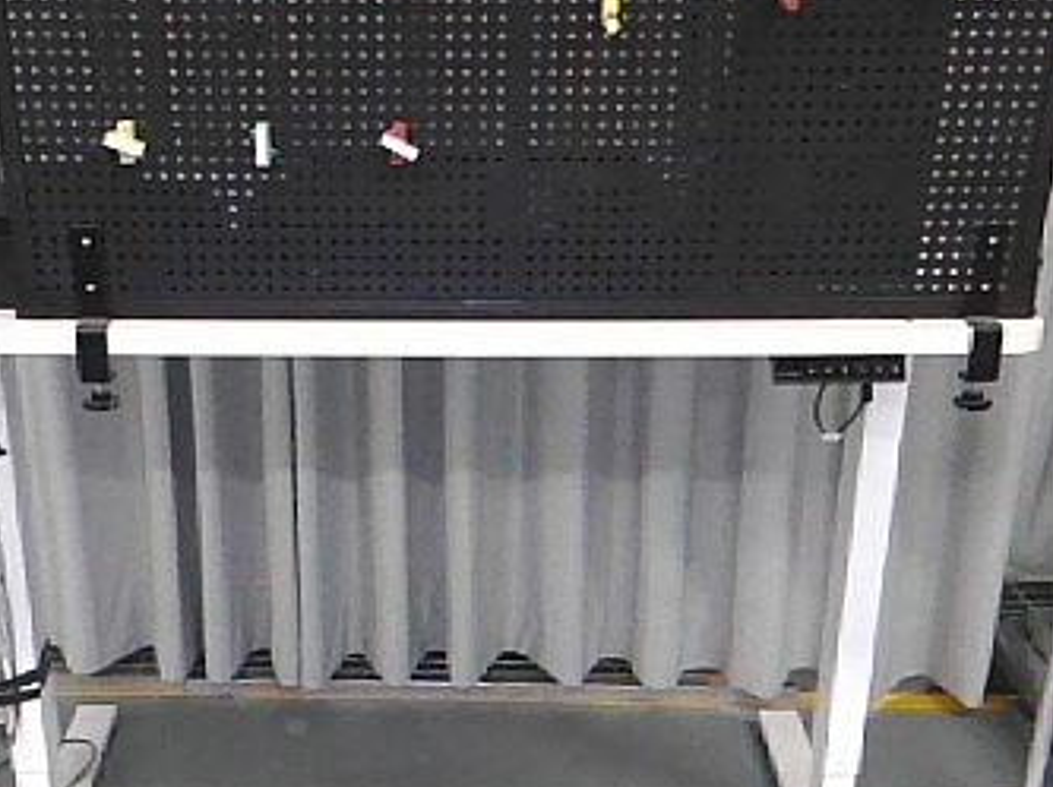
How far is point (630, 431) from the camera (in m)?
2.323
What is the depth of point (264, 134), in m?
1.433
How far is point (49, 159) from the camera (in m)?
1.437
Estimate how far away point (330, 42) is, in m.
1.393
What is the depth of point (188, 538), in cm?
239.8
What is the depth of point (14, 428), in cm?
183.8
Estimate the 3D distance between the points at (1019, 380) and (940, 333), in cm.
79.3
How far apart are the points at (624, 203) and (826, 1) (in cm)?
24.9
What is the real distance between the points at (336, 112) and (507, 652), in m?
1.217
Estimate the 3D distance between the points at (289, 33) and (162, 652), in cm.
126.4
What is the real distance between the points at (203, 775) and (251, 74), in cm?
118.5
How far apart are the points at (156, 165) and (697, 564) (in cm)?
122.9
